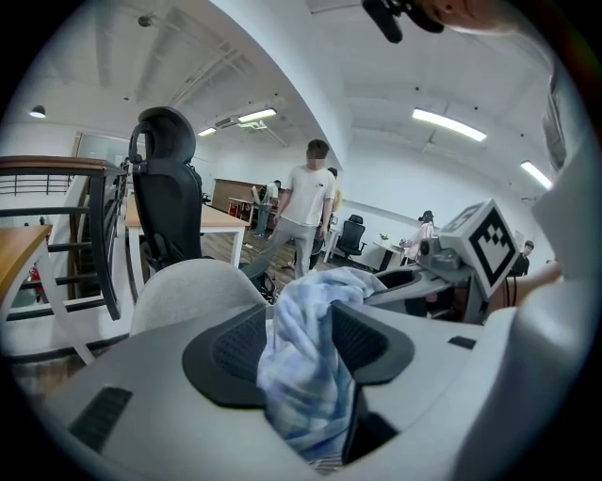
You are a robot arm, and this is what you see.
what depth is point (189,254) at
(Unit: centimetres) roughly 35.8cm
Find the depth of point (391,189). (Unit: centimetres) roughly 264.4cm
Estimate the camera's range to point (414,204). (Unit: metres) roughly 2.475m
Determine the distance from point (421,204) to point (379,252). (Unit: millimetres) roughly 1387mm
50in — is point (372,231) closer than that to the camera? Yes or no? no
